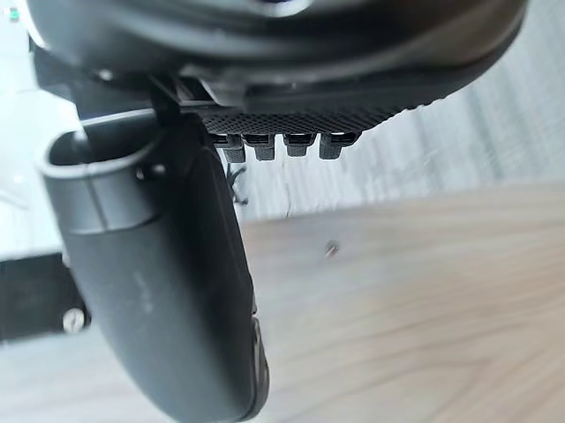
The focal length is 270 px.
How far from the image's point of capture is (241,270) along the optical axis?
68 millimetres

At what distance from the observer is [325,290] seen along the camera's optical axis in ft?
0.47

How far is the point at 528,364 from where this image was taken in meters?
0.16

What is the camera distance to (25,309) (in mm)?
115

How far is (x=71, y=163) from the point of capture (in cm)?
4.7

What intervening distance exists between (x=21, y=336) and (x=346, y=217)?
169mm

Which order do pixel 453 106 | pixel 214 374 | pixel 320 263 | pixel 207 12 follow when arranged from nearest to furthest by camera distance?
pixel 207 12 < pixel 214 374 < pixel 320 263 < pixel 453 106

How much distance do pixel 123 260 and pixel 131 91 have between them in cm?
3.2

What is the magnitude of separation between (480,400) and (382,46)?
7.30 inches

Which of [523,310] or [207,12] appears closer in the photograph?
[207,12]

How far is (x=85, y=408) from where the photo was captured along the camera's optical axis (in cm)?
11.2

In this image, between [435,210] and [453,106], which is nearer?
[435,210]

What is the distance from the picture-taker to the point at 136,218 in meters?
0.04

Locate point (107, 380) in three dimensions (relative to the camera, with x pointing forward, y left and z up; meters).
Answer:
(0.117, 0.079, -0.073)

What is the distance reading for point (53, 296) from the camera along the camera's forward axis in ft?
0.39

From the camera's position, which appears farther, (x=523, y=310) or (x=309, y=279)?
(x=523, y=310)

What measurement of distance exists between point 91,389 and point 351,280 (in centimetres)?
13.3

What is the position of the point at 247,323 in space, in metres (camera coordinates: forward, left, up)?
(0.069, 0.010, -0.028)

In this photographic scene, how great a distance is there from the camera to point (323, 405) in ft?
0.41

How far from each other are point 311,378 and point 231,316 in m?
0.09

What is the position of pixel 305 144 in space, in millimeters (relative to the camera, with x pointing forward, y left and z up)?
(125, -9, 34)

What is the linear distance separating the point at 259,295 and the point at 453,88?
116 millimetres

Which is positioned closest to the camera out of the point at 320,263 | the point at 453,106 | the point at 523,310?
the point at 320,263
